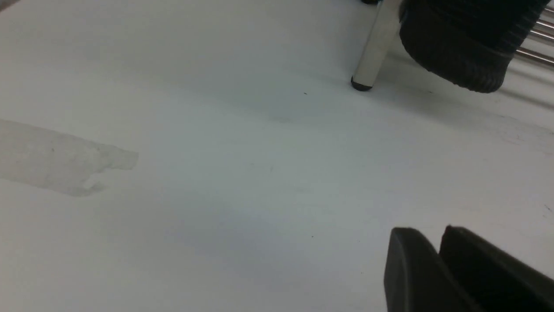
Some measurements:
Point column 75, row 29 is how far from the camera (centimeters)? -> around 37 centimetres
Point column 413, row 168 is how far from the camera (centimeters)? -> around 33 centimetres
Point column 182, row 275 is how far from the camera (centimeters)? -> around 22 centimetres
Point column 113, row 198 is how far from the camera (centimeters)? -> around 25 centimetres
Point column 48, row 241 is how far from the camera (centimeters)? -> around 22 centimetres
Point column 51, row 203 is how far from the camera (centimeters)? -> around 23 centimetres
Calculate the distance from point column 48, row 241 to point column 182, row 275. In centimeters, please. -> around 8 centimetres
